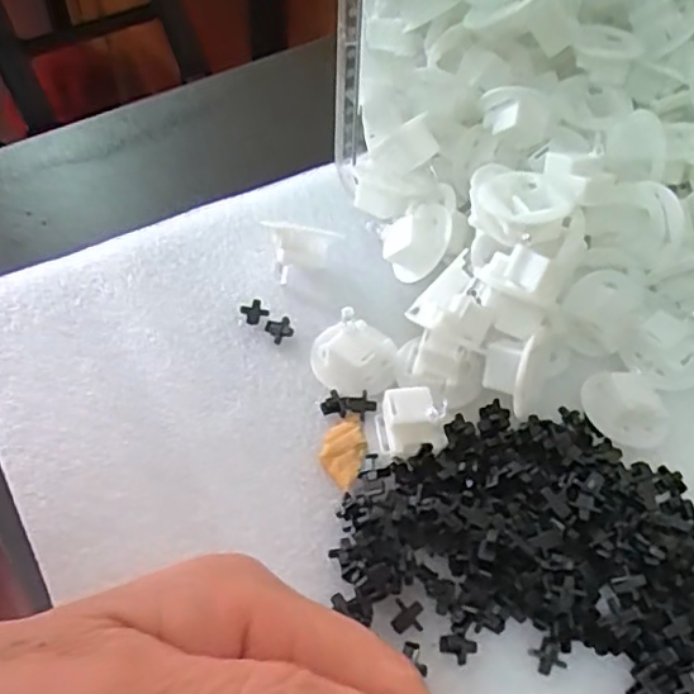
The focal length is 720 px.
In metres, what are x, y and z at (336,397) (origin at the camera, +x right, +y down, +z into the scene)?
(-0.004, 0.018, 0.254)

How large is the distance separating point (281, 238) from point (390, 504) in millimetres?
108

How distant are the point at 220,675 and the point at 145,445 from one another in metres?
0.123

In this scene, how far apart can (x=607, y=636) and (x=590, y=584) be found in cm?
1.5

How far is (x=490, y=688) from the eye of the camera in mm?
202

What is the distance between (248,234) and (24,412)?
0.113 m

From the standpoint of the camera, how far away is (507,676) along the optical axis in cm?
20.5

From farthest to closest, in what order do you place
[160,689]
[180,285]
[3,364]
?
[180,285]
[3,364]
[160,689]

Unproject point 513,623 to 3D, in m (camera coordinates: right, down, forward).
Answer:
(0.050, 0.082, 0.212)

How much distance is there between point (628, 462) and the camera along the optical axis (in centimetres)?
24.6

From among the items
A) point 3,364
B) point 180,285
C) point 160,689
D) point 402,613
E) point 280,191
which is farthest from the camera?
point 280,191

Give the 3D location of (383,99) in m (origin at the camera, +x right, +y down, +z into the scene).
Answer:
(0.015, -0.102, 0.297)

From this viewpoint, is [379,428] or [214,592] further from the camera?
[379,428]

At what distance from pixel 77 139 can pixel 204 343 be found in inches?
5.68

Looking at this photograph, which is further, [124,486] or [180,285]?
[180,285]

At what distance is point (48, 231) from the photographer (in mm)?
314

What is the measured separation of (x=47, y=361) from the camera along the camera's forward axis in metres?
0.260

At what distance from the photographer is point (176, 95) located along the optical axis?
0.359 meters

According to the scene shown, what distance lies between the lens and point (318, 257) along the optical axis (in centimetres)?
28.3

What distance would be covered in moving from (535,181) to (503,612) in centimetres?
15.0

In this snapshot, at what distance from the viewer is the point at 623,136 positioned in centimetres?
27.0

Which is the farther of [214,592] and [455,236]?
[455,236]

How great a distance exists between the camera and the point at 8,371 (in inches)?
10.11
